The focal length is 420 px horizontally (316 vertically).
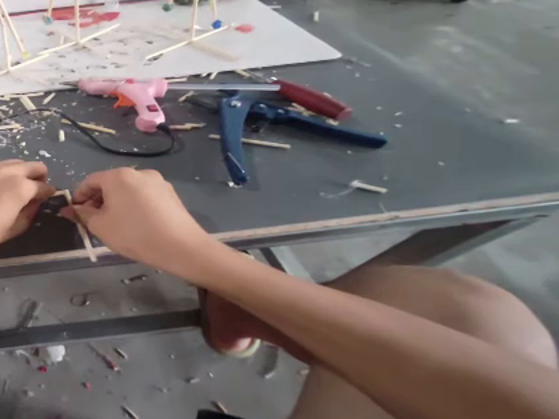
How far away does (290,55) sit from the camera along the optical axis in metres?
0.64

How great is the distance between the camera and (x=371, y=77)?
0.65m

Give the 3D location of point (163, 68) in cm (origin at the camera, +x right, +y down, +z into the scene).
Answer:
(-12.1, -24.0, 55.5)

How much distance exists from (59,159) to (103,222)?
15.0cm

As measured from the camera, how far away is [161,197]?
0.31 meters

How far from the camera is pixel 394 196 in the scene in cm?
49.7

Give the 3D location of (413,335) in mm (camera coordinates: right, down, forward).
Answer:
(57, 84, 313)

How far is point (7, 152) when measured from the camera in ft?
1.26

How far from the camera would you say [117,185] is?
0.31 meters

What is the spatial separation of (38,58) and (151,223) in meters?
0.40

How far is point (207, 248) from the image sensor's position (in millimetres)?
303

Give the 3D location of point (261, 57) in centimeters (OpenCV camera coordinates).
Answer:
(-0.7, -26.8, 62.5)

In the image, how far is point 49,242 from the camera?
0.36m

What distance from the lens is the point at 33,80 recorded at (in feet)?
1.52
